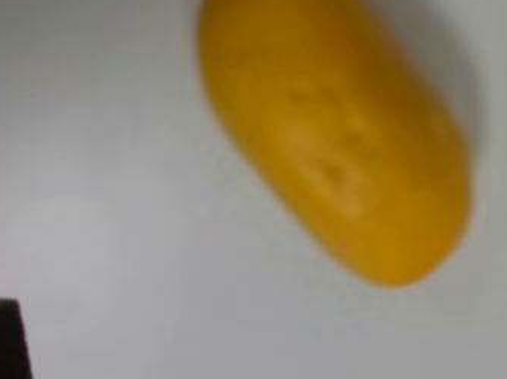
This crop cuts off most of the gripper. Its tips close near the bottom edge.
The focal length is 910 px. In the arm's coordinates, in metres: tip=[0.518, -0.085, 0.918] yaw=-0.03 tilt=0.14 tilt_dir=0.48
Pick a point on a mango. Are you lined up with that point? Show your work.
Mango: at (319, 96)
Spot straight below the gripper: (346, 90)
Gap right in the picture ≈ -0.007 m
Gap up in the picture ≈ -0.001 m
Picture right, in the arm's axes = (cos(yaw), sin(yaw)) = (cos(-0.03), sin(-0.03)) = (1.000, -0.030)
Picture up, in the arm's axes = (-sin(yaw), cos(yaw)) = (0.030, 1.000)
Move = gap right × picture right + gap up × picture up = -0.007 × (1.000, -0.030) + (-0.001) × (0.030, 1.000) = (-0.007, -0.001) m
New position = tip + move = (0.518, -0.085) + (-0.007, -0.001) = (0.511, -0.086) m
Distance to move = √((-0.007)² + (-0.001)²) = 0.007 m
Lined up (within 0.02 m)? 0.007 < 0.02, so yes
